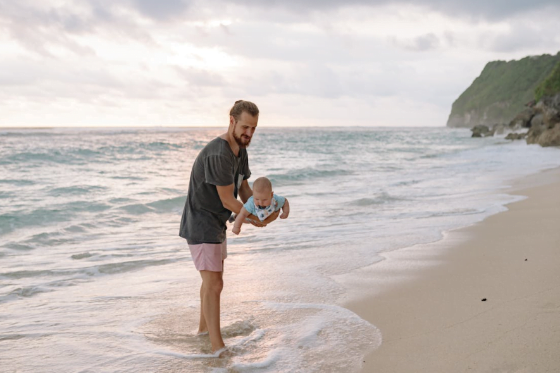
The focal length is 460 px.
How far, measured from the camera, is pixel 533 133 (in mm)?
35037

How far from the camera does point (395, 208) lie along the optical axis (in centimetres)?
1016

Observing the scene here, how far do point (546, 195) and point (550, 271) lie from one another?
603cm

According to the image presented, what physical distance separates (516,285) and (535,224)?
307cm

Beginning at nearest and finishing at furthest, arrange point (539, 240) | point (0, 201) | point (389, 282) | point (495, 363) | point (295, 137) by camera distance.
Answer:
1. point (495, 363)
2. point (389, 282)
3. point (539, 240)
4. point (0, 201)
5. point (295, 137)

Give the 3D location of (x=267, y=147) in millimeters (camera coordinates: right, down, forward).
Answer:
(-1139, -3520, 40848)

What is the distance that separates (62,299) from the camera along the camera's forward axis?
509 centimetres

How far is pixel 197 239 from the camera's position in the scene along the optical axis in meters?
3.72

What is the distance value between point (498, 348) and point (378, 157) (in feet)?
87.4

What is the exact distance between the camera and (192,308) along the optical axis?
469 cm

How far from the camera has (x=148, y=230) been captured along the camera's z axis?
901cm

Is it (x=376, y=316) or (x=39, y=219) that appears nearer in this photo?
(x=376, y=316)

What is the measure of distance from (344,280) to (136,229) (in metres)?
5.26

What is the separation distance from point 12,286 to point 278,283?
10.9 feet

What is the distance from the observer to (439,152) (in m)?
33.6

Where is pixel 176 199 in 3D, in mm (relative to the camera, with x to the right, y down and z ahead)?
(-2789, 340, 12201)

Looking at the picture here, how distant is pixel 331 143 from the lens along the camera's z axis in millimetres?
47723

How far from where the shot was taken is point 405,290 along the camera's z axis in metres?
4.75

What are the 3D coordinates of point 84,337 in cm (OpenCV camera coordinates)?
(-175, 135, 405)

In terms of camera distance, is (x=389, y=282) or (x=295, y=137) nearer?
(x=389, y=282)

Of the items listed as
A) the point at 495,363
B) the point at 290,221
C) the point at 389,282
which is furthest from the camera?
the point at 290,221

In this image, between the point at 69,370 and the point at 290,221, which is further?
the point at 290,221

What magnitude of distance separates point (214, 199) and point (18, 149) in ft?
104
